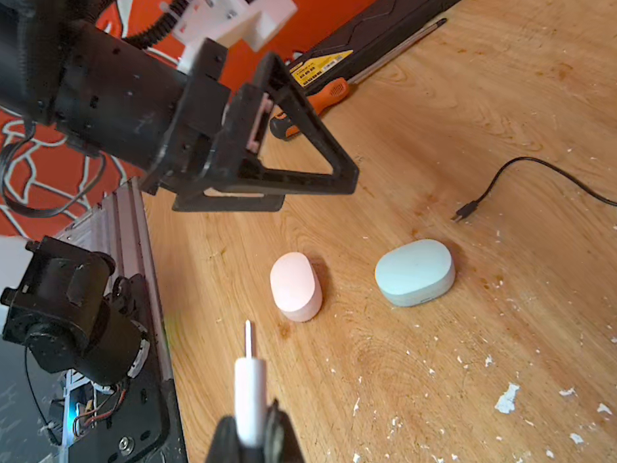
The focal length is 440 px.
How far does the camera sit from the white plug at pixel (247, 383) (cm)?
approx. 9.0cm
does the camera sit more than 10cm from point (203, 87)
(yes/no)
yes
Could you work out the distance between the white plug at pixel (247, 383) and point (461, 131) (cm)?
approx. 42.3cm
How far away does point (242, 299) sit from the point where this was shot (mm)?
approx. 443mm
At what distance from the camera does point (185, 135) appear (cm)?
approx. 20.7cm
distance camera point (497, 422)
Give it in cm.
approx. 30.7cm
